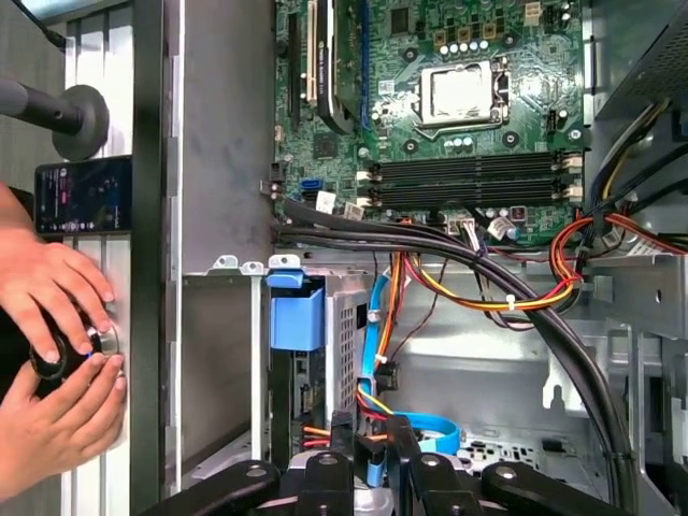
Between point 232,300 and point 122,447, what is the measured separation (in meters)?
0.253

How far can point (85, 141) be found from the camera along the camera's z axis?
45.6 centimetres

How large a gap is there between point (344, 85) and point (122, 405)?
389 mm

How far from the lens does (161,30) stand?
222 mm

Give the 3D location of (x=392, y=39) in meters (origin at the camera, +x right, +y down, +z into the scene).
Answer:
(0.040, -0.184, 0.347)

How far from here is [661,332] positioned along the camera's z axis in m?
0.180

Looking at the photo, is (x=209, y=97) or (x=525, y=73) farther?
(x=525, y=73)

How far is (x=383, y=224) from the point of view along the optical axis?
0.282m

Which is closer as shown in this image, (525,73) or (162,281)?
(162,281)

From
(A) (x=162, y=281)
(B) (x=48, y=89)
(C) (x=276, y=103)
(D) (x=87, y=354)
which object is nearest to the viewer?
(A) (x=162, y=281)

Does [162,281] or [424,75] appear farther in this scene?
[424,75]

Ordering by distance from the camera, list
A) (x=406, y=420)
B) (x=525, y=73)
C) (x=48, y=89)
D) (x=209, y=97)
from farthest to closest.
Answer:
(x=48, y=89) > (x=525, y=73) > (x=209, y=97) > (x=406, y=420)

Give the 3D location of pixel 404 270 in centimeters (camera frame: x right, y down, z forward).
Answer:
(4.1, 0.5, 28.7)

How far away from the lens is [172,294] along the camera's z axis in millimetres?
224

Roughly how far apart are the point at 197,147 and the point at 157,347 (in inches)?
5.31

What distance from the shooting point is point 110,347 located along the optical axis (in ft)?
1.460

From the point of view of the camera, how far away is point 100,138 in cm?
45.3

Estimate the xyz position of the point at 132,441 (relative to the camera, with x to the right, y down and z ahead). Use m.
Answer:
(-0.111, 0.094, 0.221)

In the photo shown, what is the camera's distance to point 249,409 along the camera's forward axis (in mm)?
332

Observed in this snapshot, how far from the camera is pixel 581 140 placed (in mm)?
302

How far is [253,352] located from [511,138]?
242mm

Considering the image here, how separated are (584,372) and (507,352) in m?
0.123

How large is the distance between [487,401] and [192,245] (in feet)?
0.822
